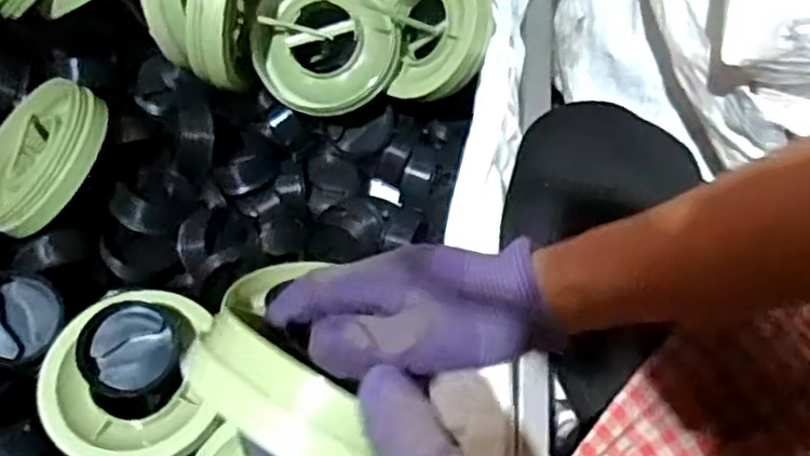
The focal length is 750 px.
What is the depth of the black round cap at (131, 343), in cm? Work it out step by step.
Opposite edges: (79, 351), (182, 351)
True size ~ 7.6 cm
Size in the image = 182 - 79 = 103 px
Depth = focal length * true size / size in the image = 750 * 7.6 / 103 = 55.3 cm
